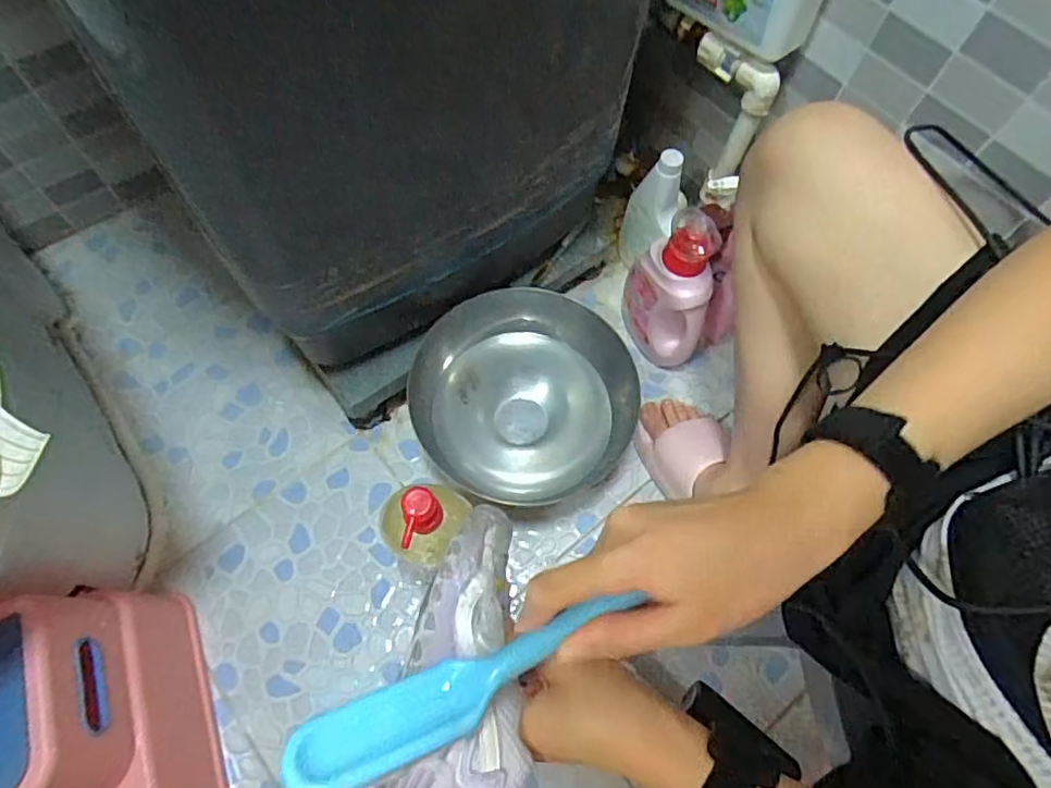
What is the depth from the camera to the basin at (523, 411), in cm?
78.9
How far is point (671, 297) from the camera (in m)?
0.756
